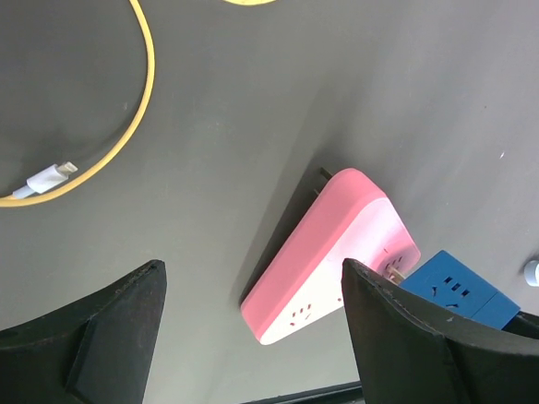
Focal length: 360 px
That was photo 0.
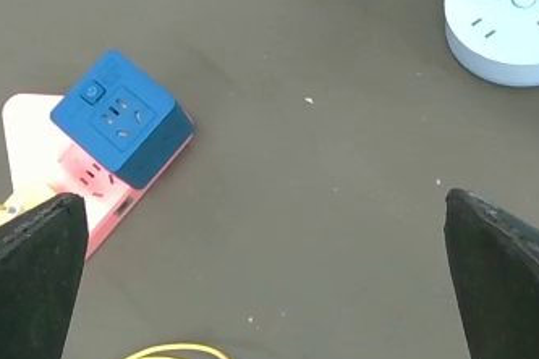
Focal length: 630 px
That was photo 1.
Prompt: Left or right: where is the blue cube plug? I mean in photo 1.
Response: Left.

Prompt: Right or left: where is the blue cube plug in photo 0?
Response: Right.

